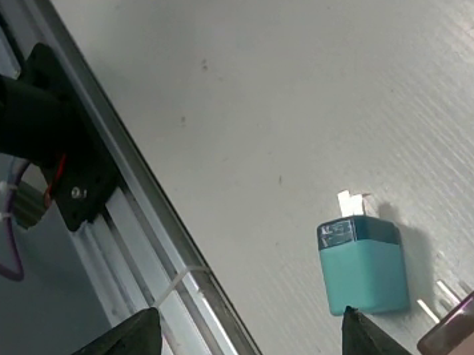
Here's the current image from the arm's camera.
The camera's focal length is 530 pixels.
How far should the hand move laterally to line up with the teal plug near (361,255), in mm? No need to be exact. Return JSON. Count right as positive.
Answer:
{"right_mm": 47}
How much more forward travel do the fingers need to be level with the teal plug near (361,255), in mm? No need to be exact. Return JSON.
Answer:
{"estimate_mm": 72}
